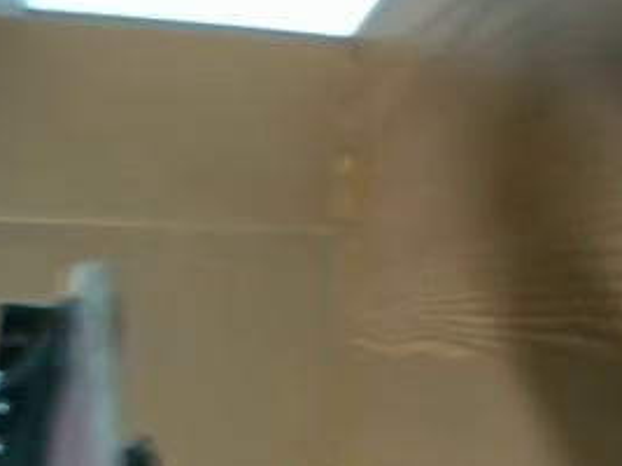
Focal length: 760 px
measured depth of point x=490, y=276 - 50.7 centimeters
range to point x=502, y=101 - 50.6 centimeters
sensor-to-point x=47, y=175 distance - 72.6 centimeters
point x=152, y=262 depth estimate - 74.6 centimeters
